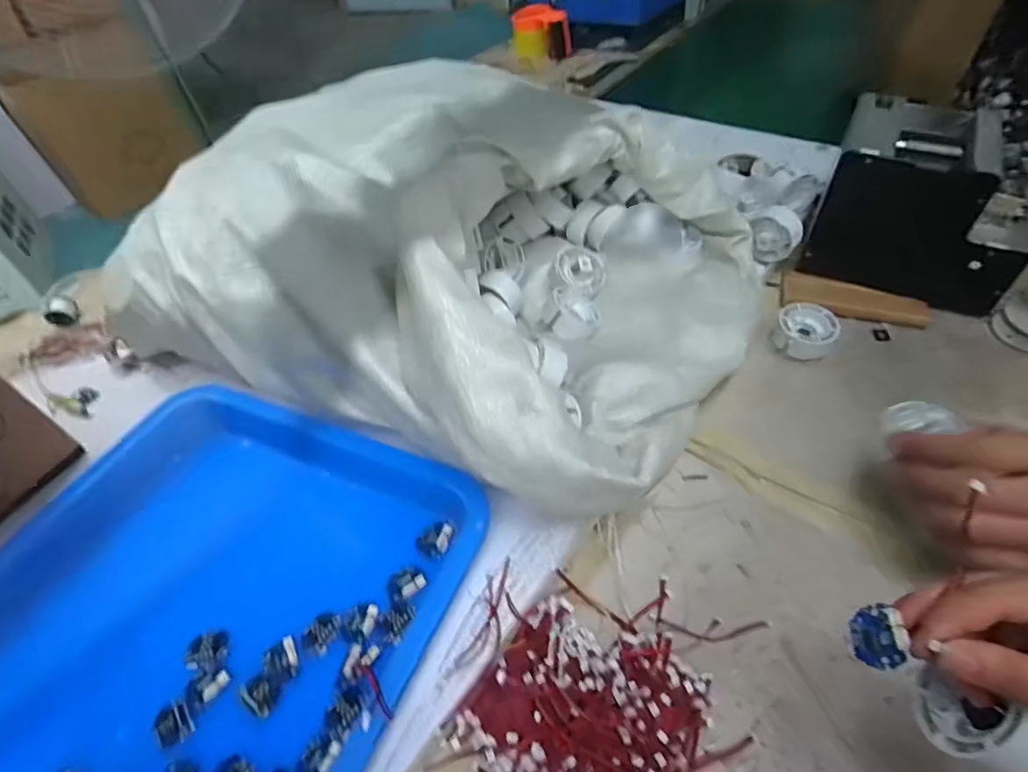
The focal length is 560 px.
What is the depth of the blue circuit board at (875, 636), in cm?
25.7
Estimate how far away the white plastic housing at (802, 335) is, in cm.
54.4
